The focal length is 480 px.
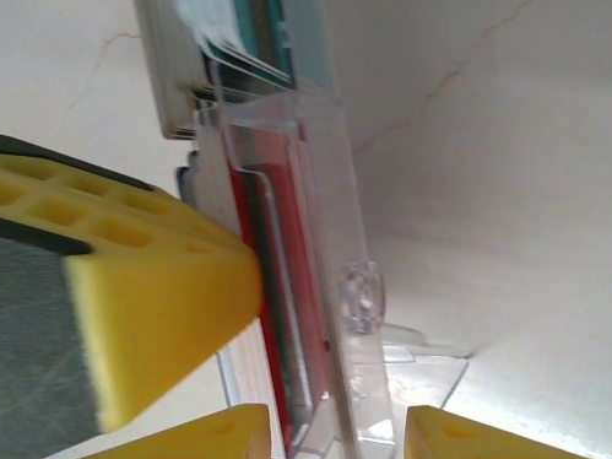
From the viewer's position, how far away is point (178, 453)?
0.07 m

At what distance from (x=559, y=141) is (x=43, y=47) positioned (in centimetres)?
28.6

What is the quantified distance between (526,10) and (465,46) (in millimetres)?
22

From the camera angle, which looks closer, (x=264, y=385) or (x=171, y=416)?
(x=264, y=385)

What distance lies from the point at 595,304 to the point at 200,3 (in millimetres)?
156

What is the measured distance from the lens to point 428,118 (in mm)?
182

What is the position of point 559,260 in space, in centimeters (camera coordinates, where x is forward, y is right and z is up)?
(16.6, 9.0, -1.1)

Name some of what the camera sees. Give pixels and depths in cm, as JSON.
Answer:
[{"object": "red cards", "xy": [270, 279], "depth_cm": 11.7}]

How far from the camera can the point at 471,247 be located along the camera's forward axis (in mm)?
182

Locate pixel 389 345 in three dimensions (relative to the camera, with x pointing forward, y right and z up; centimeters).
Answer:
(20.7, 3.7, -5.1)

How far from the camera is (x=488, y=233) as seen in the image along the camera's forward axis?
177mm

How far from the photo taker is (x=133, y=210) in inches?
4.25

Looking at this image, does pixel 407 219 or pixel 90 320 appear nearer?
pixel 90 320

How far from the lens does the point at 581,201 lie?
159 mm

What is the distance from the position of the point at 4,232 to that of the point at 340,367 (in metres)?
0.07

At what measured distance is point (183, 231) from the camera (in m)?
0.11

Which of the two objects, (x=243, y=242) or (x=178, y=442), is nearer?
(x=178, y=442)

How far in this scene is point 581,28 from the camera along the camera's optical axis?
0.15 m
